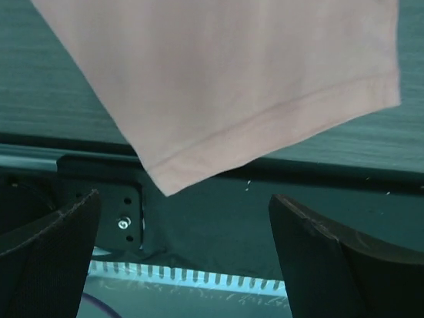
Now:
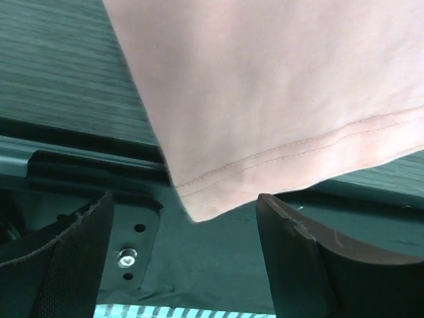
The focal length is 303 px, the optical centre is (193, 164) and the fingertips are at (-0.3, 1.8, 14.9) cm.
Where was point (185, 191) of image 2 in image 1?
[153, 173]
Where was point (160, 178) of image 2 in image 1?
[138, 166]
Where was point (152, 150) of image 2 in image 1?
[130, 147]
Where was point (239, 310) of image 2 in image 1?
[227, 273]
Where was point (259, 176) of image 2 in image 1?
[205, 158]
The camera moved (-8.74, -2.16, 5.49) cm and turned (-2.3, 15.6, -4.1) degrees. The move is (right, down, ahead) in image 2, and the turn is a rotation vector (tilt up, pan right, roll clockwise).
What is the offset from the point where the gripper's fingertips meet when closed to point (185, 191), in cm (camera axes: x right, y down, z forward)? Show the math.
Same point in image 1: (153, 173)
Lens distortion: small
Without the rotation = (153, 173) rotated by (2.3, -15.6, 4.1) degrees = (64, 155)
Parallax in x = 64 - 185 = -121 px
Pixels from centre = 64 - 193 = -129 px
Depth = (focal length * move right - pixels from centre * move ahead) / parallax = (303 * (-8.74) - (-129) * 5.49) / (-121) = (-2648.22 - (-708.21)) / (-121) = -1940.01 / (-121) = 16.0 cm
Right of the camera = (x - centre x) * depth / focal length = (185 - 193) * 16.0 / 303 = -0.4 cm
Down from the camera = (y - centre y) * depth / focal length = (191 - 164) * 16.0 / 303 = 1.4 cm
Offset = (right, down, depth) - fingertips = (-0.4, 1.4, 16.0) - (-0.3, 1.8, 14.9) = (-0.1, -0.4, 1.1) cm
Between the fingers? maybe
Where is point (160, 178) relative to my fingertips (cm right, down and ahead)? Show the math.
Same point in image 1: (138, 166)
Lens distortion: small
Without the rotation = (138, 166) rotated by (2.3, -15.6, 4.1) degrees = (46, 146)
Parallax in x = 46 - 160 = -114 px
Pixels from centre = 46 - 193 = -147 px
Depth = (focal length * move right - pixels from centre * move ahead) / parallax = (303 * (-8.74) - (-147) * 5.49) / (-114) = (-2648.22 - (-807.03)) / (-114) = -1841.19 / (-114) = 16.2 cm
Right of the camera = (x - centre x) * depth / focal length = (160 - 193) * 16.2 / 303 = -1.8 cm
Down from the camera = (y - centre y) * depth / focal length = (178 - 164) * 16.2 / 303 = 0.7 cm
Offset = (right, down, depth) - fingertips = (-1.8, 0.7, 16.2) - (-0.3, 1.8, 14.9) = (-1.5, -1.1, 1.3) cm
Between the fingers? no
